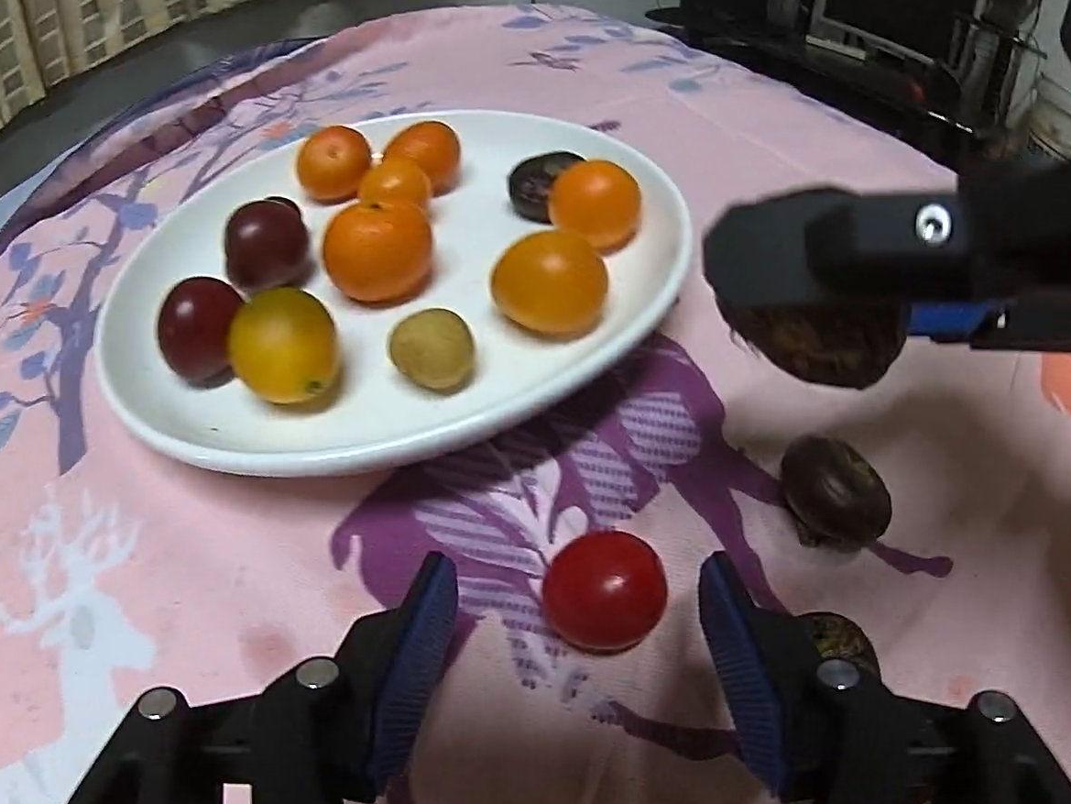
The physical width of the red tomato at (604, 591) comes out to 3.1 cm.
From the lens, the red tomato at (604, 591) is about 12.6 cm away.
